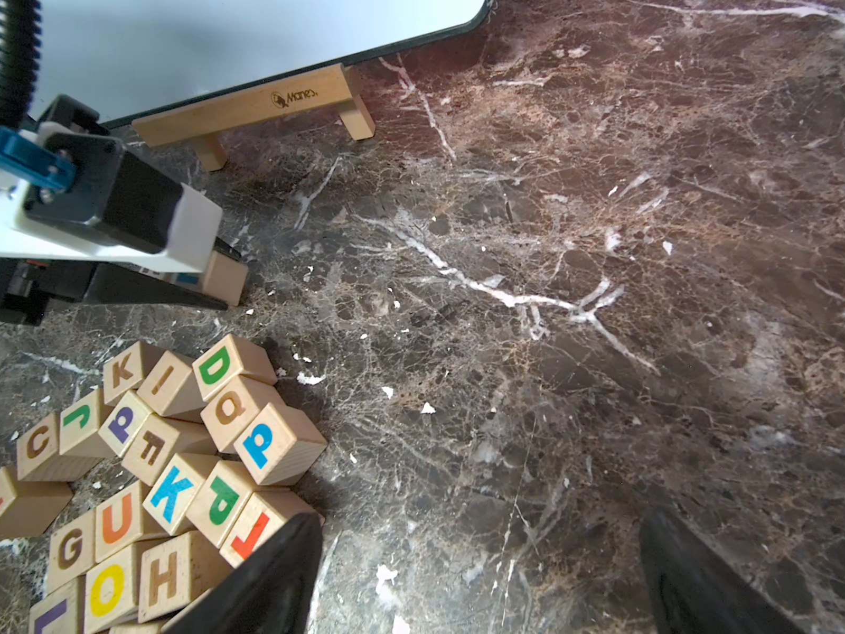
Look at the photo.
If the gripper closed right now aiming at the wooden easel, on which side of the wooden easel, from the camera's view, would the gripper close, left or right? Right
If y counts upward from the bottom of the image, does max(y of the wooden easel, y of the block at pixel (x=280, y=443)) equal the y of the wooden easel? Yes
Going to the block at pixel (x=280, y=443) and then back again, does the gripper move leftward first, in the camera's view? Yes
